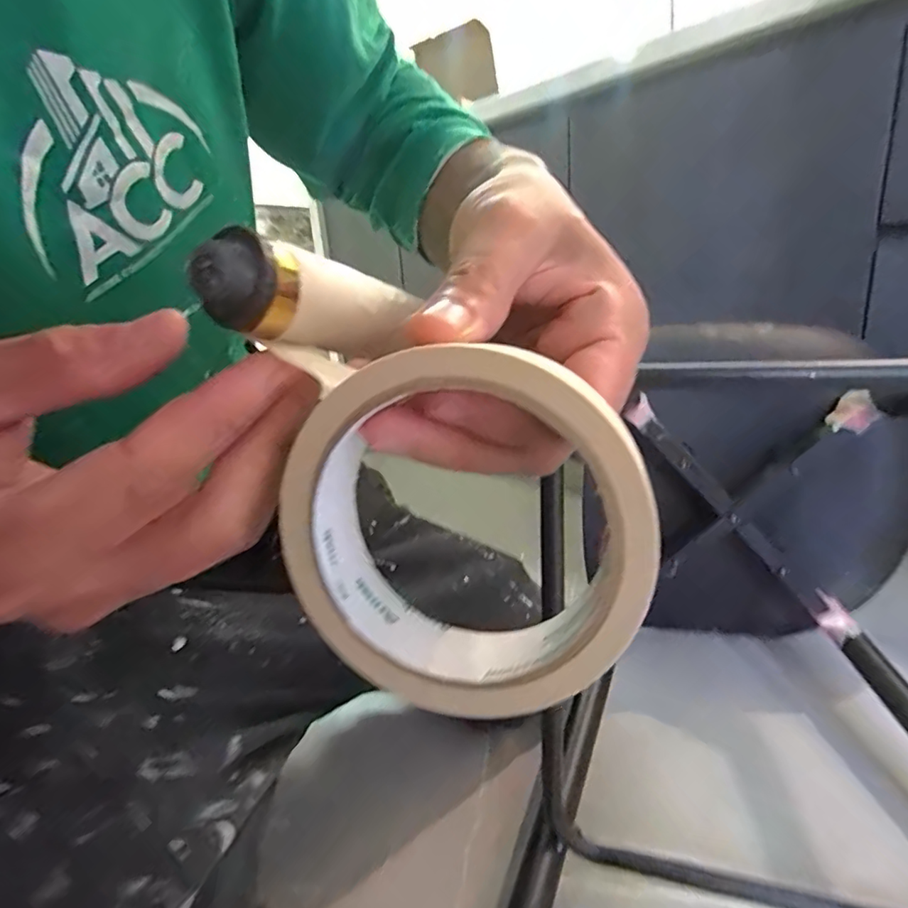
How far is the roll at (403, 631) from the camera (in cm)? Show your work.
Edges: (280, 531), (660, 531)
Actual span ≈ 9.5 cm
Span in the image = 660 − 280 = 380 px
Focal length ≈ 530 px
Distance = focal length × actual span ÷ span in the image = 530 × 9.5 ÷ 380 = 13.2 cm
